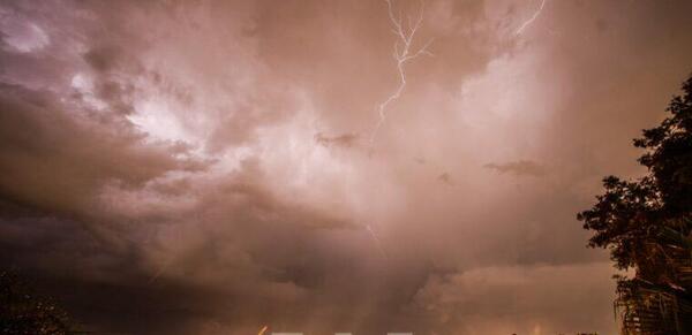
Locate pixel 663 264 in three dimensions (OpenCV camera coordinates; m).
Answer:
(6.00, 1.83, 7.07)

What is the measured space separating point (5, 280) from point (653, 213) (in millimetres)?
28905

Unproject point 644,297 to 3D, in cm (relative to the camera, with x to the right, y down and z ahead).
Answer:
(542, 237, 681)

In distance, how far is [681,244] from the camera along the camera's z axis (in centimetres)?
608

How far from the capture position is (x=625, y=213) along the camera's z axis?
12203 millimetres

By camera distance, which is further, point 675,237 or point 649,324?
point 649,324

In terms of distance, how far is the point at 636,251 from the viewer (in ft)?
33.2

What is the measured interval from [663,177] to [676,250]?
5.49m

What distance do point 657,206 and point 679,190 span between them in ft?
7.28

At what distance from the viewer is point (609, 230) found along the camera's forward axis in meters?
12.5

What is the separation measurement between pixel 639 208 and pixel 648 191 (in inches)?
25.7

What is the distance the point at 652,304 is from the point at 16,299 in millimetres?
26812

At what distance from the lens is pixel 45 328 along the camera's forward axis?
19.8 metres

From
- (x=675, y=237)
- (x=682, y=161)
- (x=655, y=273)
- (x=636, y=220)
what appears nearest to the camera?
(x=675, y=237)

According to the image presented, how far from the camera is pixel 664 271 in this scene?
6.93m

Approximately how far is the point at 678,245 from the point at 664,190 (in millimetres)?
5970

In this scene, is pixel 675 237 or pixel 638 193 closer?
pixel 675 237

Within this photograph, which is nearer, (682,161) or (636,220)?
(682,161)

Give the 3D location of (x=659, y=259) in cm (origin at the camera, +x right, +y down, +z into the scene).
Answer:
(615, 181, 736)

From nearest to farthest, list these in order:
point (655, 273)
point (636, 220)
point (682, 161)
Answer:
point (655, 273)
point (682, 161)
point (636, 220)

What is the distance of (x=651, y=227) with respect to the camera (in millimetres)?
10625

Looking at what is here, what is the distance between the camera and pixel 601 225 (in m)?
12.9

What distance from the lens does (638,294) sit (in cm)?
711
